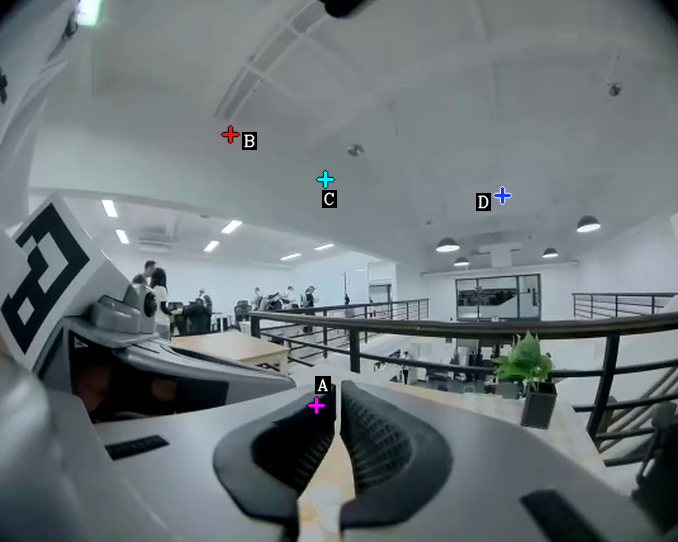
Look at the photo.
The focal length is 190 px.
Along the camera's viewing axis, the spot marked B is 1.8 m out.
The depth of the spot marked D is 2.9 m.
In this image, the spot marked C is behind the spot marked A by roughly 2.7 m.
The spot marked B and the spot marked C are 1.4 m apart.
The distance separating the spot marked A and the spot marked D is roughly 4.5 m.
